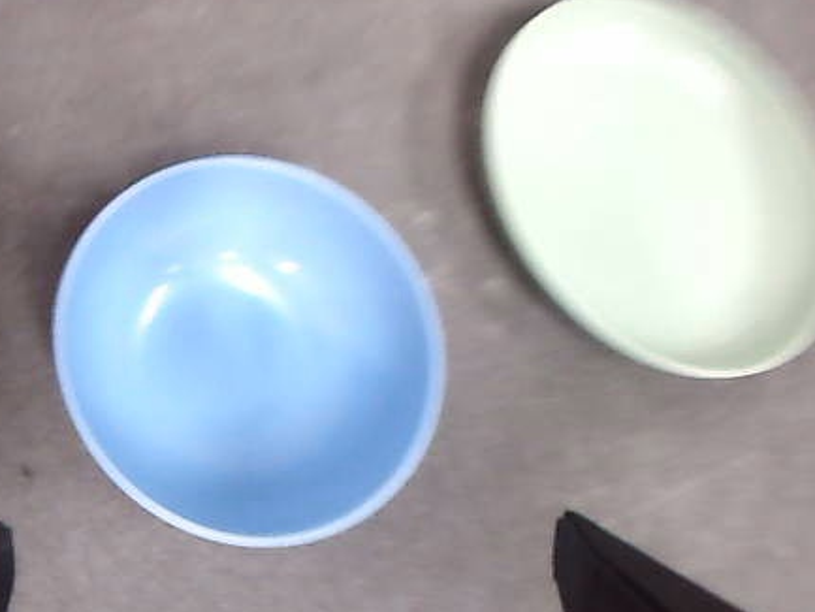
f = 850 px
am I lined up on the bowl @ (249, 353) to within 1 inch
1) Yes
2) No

2

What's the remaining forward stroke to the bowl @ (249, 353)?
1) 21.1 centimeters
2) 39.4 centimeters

1

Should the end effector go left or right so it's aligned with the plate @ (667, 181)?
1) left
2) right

2

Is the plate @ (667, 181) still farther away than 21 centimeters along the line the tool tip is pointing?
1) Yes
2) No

1

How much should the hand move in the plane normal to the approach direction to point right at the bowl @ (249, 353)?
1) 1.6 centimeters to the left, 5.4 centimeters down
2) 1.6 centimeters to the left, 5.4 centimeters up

1

